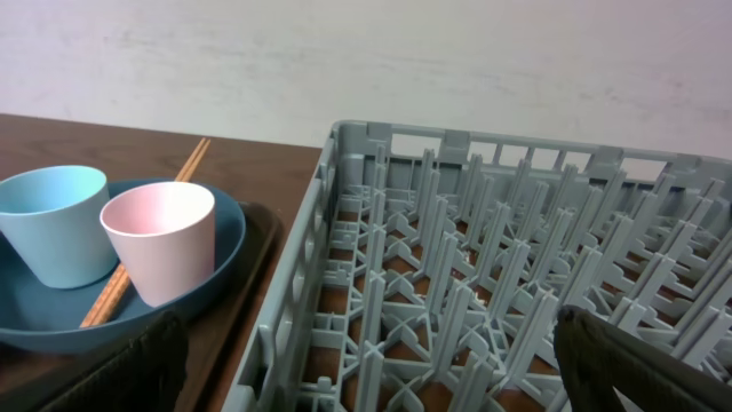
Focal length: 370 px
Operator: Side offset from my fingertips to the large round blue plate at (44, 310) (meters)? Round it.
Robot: 0.25 meters to the left, roughly.
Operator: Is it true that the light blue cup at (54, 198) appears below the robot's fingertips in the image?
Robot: No.
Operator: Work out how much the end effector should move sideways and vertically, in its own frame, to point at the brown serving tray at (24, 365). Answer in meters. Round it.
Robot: The gripper should go 0.23 meters to the left and 0.13 meters down.
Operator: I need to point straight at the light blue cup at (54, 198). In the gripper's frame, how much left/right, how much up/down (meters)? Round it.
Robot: Aligning the claw with the light blue cup at (54, 198) in gripper coordinates takes 0.26 meters to the left and 0.05 meters down.
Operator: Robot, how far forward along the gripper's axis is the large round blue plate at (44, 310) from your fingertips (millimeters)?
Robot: 154 millimeters ahead.
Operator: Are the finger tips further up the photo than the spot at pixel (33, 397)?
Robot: Yes.
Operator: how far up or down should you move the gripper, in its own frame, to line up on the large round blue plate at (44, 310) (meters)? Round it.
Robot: Move the gripper 0.12 meters down.
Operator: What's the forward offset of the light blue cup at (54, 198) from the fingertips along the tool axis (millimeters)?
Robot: Approximately 206 millimeters.
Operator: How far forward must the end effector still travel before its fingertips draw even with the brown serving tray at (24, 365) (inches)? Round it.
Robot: Something like 4 inches.
